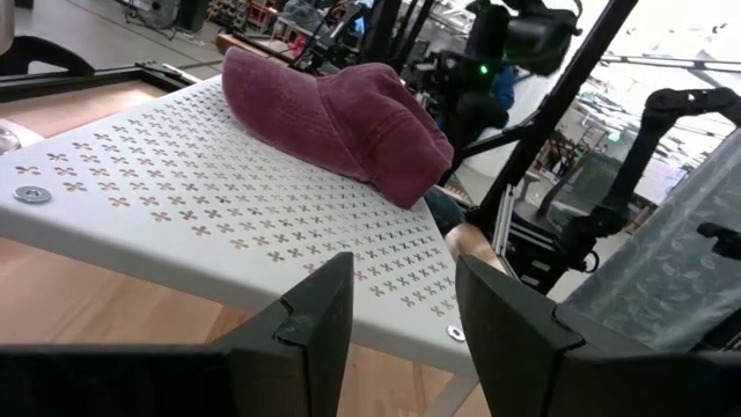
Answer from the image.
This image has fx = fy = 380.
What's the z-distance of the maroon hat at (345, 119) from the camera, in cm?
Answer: About 28.7 centimetres
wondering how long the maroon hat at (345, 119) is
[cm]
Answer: About 18.8 centimetres
